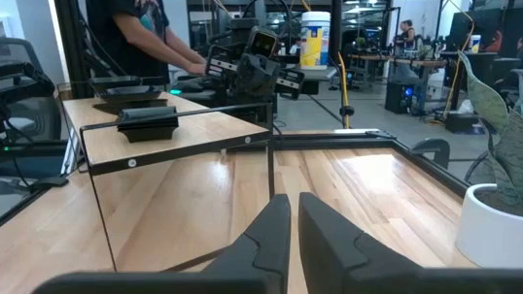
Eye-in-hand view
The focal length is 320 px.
### The potted plant at (514, 221) - up or down from the gripper axis in the wrist image?
down

### Checking alignment with the potted plant at (514, 221): does the arm go left or right?
right

### The potted plant at (514, 221): how far in front of the fingers, along the direction the hand points?
189 mm

